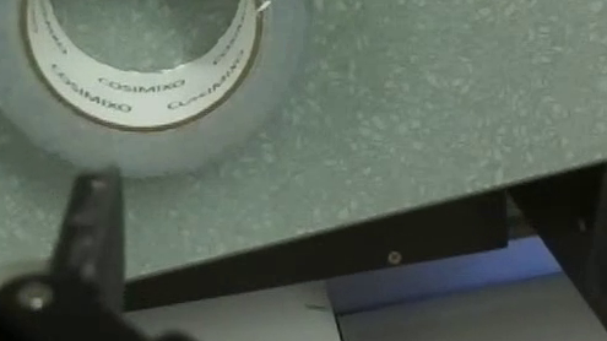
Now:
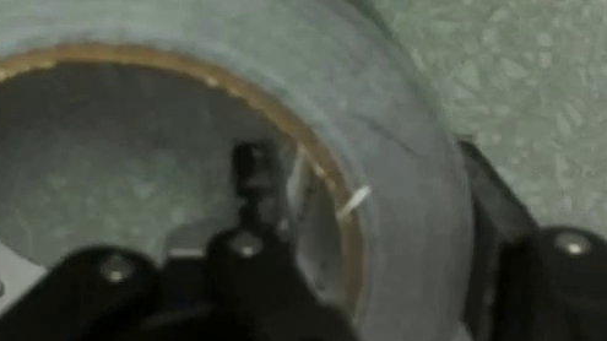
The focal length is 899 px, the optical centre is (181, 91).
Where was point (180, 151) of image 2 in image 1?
out of view
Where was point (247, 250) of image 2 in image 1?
on the gripper
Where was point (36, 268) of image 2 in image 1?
[64, 42]
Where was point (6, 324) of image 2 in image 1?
on the gripper
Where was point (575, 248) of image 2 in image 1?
on the gripper
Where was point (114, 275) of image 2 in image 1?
on the gripper
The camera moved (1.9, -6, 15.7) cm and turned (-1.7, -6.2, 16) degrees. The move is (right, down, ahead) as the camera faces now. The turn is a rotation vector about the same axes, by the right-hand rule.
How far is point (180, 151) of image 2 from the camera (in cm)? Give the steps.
In image 1: out of view, so can't triangulate
Estimated depth ≈ 18.6 cm
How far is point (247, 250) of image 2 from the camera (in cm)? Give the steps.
In image 1: it moves with the camera, so can't triangulate
Estimated depth ≈ 12.5 cm
